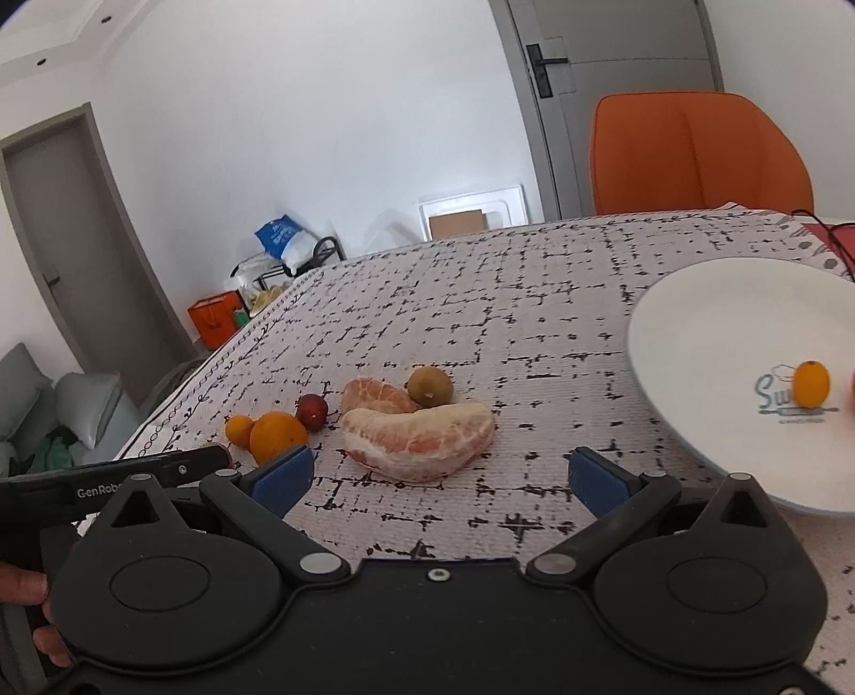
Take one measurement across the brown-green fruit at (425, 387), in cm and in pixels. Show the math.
Actual span ≈ 2.8 cm
Edge pixels: (406, 387), (452, 387)
Apparent span = 452 − 406 = 46 px
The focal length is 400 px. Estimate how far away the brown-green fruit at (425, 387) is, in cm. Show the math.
Distance from the camera = focal length × actual span / apparent span = 400 × 2.8 / 46 = 24.3 cm
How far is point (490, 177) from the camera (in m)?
1.569
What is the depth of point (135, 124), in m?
1.669
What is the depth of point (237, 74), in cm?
145.9
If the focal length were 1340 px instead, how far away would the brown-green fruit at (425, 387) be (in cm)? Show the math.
Distance from the camera = focal length × actual span / apparent span = 1340 × 2.8 / 46 = 81.6 cm
